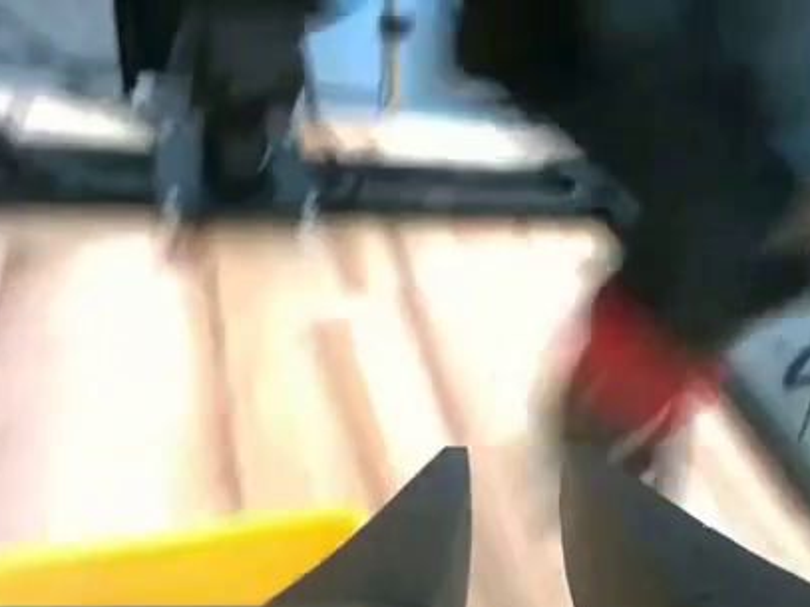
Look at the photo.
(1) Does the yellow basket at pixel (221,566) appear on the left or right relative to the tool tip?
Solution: Left.
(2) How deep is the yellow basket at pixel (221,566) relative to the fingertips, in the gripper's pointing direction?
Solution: 14.0 centimeters.
